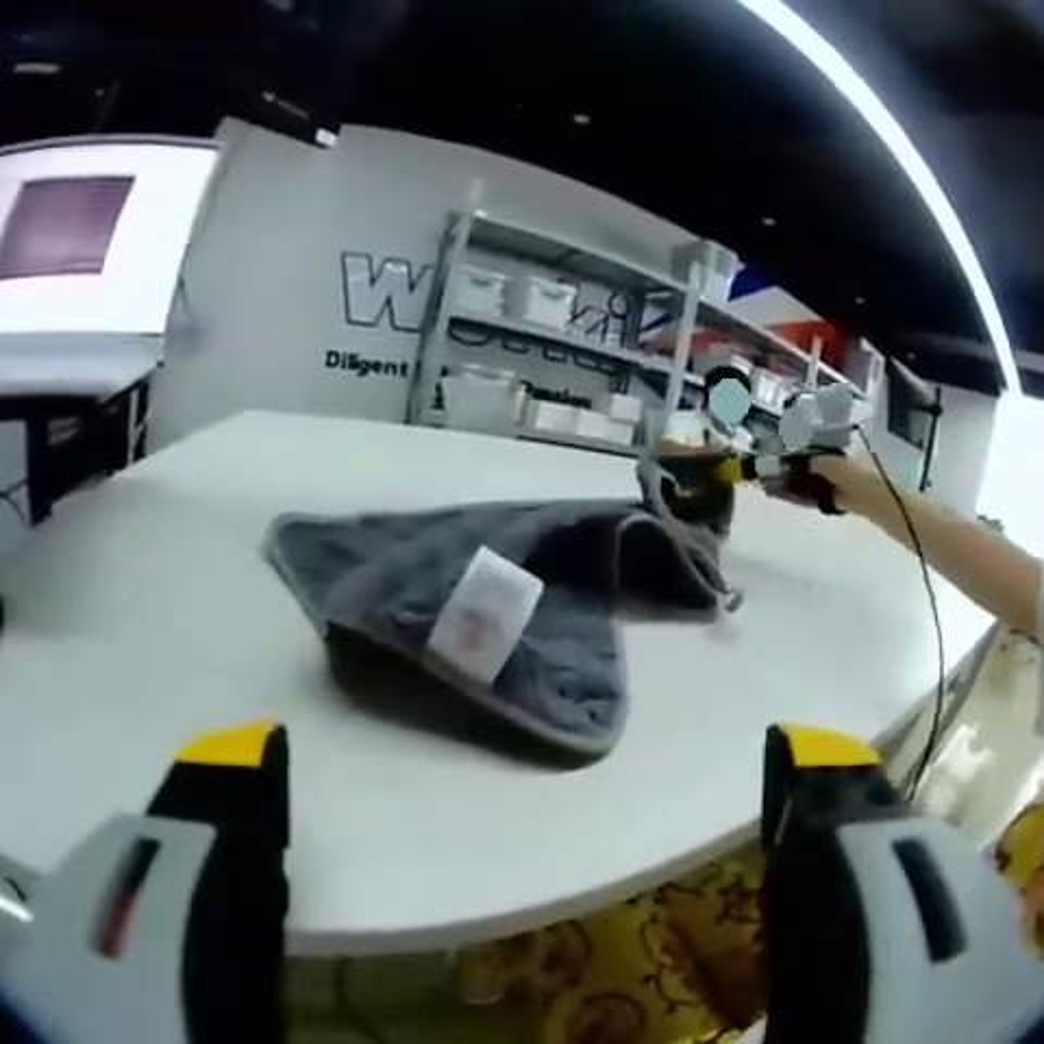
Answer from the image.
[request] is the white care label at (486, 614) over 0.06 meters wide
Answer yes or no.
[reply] no
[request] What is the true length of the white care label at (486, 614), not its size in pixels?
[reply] It's 0.046 meters long.
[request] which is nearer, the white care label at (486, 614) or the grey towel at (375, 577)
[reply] The white care label, I think.
